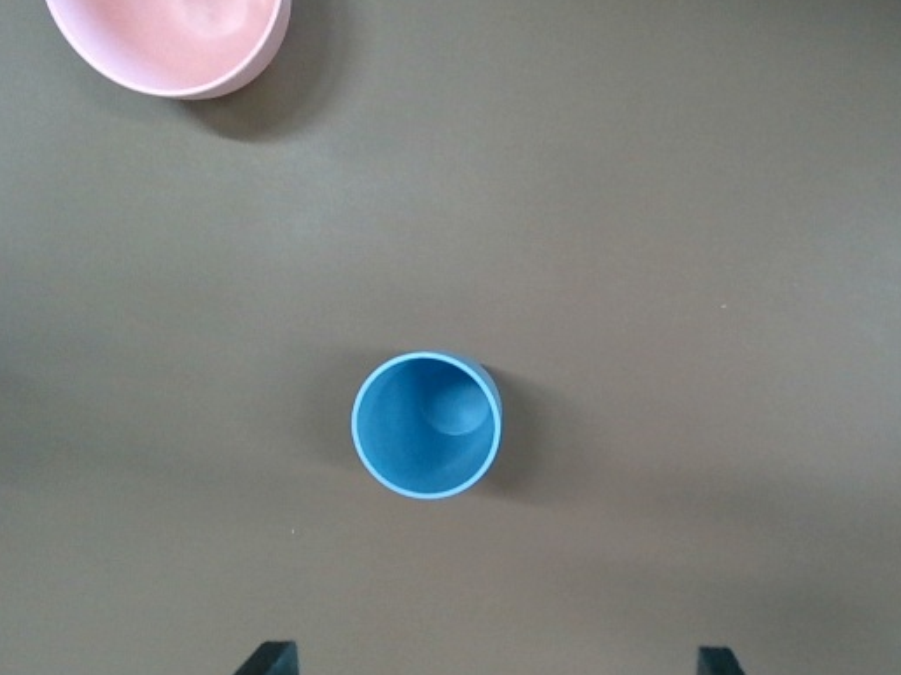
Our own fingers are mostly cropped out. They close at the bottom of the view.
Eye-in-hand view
Would a 7.4 inches advance of the TCP along its approach vector fall short of the cup at 426,425?
yes
Could you work out how far sideways the hand must move to line up with the cup at 426,425?
Roughly 2.7 inches to the left for the cup at 426,425.
What lateral and vertical jog brings the TCP onto the line toward the pink bowl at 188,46?
8.3 inches to the left and 10.1 inches up should do it.
Let me know the depth of the pink bowl.
Looks like 16.4 inches.
wrist cam: the cup at 426,425 above or below the jaws' center line, how far
You need 0.7 inches up.
